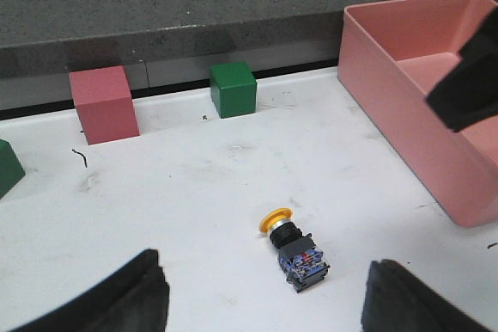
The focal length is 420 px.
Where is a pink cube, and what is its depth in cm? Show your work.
Pixel: (101, 96)
Opposite edges: (96, 69), (111, 140)
Span in pixels = √((111 - 96)² + (140 - 69)²) = 73 px
Actual span ≈ 8.2 cm
Depth = focal length × actual span / span in pixels = 420 × 8.2 / 73 = 47.2 cm
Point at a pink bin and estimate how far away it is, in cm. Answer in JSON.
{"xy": [485, 172], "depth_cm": 40.2}
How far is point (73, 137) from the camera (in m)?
0.501
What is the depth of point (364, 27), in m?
0.578
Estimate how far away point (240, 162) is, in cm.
50.1
